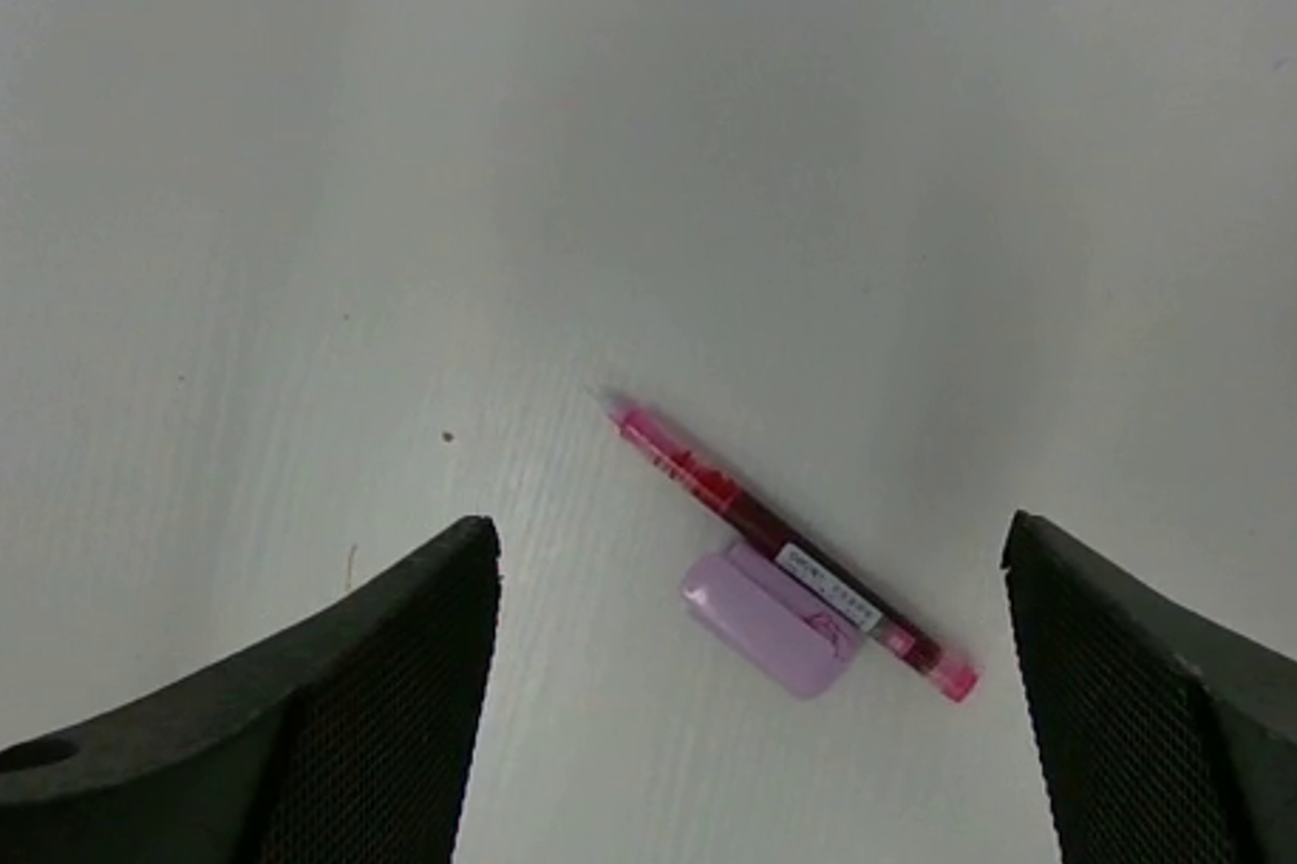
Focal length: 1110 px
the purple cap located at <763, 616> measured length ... 4 cm
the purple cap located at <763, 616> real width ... 2 cm
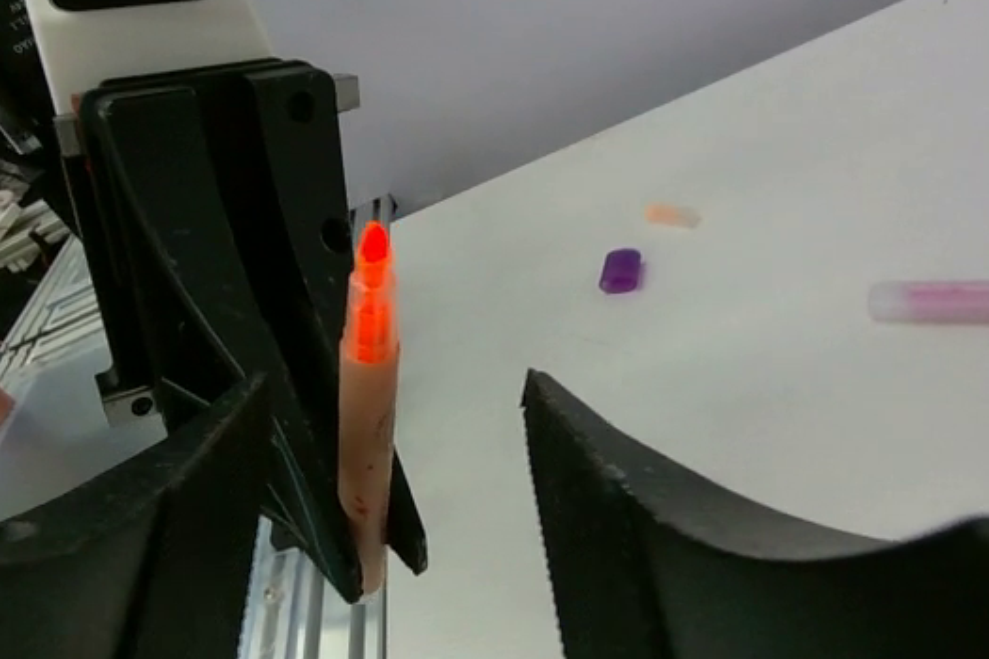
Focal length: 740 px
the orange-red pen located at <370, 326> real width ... 1 cm
